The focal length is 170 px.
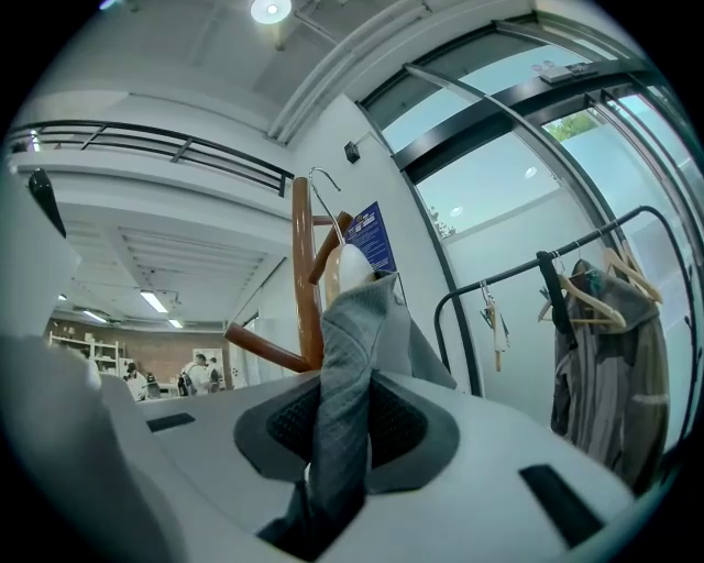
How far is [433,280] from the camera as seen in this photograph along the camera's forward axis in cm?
64.1

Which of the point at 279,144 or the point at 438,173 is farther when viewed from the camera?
the point at 279,144

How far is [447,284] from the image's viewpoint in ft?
2.593

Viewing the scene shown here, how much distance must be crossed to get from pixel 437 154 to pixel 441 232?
62.5cm

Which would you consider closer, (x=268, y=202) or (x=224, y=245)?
(x=268, y=202)

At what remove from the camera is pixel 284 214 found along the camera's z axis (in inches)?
56.36

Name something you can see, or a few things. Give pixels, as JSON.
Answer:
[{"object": "black metal garment rail", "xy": [508, 275]}]

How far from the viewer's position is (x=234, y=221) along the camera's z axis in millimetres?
1119

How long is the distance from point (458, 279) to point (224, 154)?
2651mm

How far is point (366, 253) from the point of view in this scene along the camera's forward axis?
0.905 m

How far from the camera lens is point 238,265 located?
6.497 ft

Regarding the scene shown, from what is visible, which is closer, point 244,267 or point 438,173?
point 438,173

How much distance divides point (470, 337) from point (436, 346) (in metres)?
0.269

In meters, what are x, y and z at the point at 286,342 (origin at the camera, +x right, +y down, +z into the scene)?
(-0.503, 0.461, 1.192)

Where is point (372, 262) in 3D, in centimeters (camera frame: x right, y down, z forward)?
(11.1, -11.2, 86.9)

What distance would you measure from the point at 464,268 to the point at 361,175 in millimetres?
906

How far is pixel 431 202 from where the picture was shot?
40.79 inches

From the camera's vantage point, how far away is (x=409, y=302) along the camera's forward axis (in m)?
0.699
